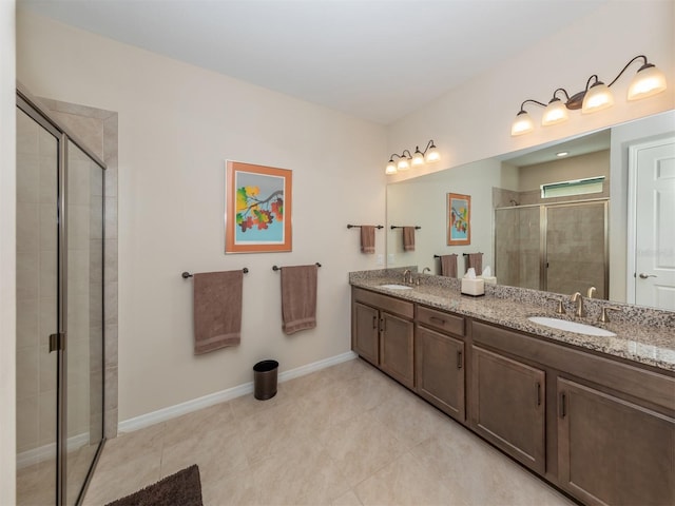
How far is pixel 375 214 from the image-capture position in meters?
3.04

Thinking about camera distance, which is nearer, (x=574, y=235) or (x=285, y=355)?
(x=574, y=235)

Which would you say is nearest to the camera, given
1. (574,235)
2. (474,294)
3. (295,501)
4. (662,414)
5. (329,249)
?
(662,414)

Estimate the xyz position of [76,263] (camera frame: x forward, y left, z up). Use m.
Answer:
(1.46, 1.45, -0.06)

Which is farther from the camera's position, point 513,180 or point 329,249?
point 329,249

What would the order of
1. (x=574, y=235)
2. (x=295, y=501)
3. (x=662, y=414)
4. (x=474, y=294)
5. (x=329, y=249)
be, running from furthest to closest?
(x=329, y=249)
(x=474, y=294)
(x=574, y=235)
(x=295, y=501)
(x=662, y=414)

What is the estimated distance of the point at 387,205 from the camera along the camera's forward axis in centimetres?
312

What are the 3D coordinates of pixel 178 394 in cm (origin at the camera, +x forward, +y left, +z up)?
(204, 124, -111)

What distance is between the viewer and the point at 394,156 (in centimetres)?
302

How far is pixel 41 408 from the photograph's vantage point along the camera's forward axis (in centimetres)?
119

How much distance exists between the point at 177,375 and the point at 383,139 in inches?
122

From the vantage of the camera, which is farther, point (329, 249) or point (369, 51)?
point (329, 249)

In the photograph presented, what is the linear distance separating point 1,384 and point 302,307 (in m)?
2.04

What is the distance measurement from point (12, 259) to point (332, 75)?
228 centimetres

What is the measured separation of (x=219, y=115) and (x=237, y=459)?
8.18 ft

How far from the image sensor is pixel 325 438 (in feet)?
5.88

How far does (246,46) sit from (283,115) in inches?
24.5

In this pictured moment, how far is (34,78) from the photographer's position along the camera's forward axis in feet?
5.16

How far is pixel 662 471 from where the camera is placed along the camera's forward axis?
103cm

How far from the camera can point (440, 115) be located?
250 centimetres

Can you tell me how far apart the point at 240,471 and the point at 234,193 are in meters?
1.93

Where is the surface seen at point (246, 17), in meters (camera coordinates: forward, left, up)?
(1.61, 0.56, 1.45)

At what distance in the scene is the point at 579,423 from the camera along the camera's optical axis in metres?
1.25
